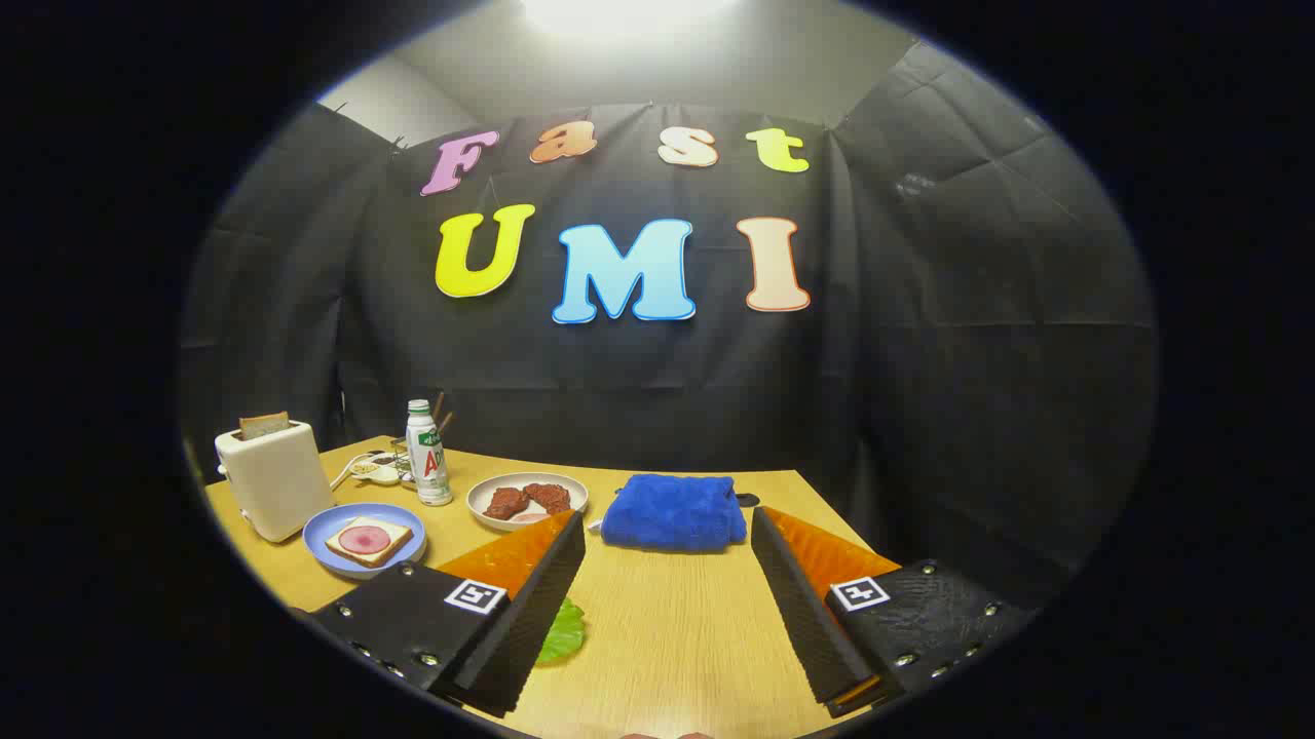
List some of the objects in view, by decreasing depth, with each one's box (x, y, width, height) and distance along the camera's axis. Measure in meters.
1. colorful foam letter: [552, 219, 144, 104]; 0.743 m
2. colorful foam letter: [435, 204, 100, 94]; 0.737 m
3. colorful foam letter: [530, 121, 68, 42]; 0.732 m
4. colorful foam letter: [737, 218, 74, 94]; 0.724 m
5. colorful foam letter: [658, 126, 60, 41]; 0.720 m
6. colorful foam letter: [746, 128, 64, 44]; 0.693 m
7. brown meat piece: [525, 483, 45, 32]; 0.480 m
8. white plate: [466, 472, 122, 59]; 0.458 m
9. brown meat piece: [484, 488, 46, 32]; 0.438 m
10. white bottle: [406, 399, 46, 107]; 0.410 m
11. blue towel: [601, 474, 146, 78]; 0.384 m

